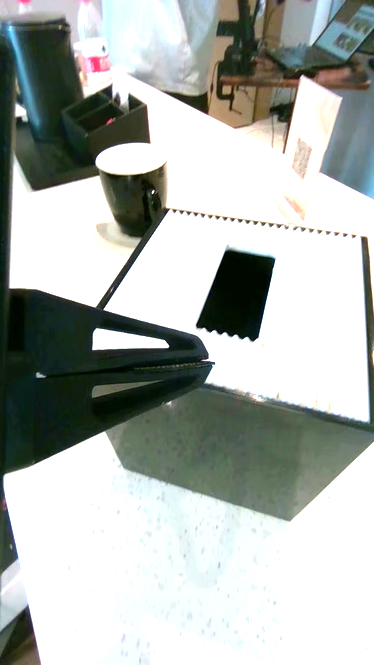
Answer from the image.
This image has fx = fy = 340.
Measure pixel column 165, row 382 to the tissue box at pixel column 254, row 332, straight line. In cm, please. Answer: 7.2
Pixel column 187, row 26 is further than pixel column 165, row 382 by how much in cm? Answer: 82.2
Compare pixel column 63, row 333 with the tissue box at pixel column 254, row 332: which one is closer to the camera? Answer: pixel column 63, row 333
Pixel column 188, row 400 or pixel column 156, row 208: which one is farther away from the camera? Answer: pixel column 156, row 208
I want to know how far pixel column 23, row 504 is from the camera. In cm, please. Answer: 25.3
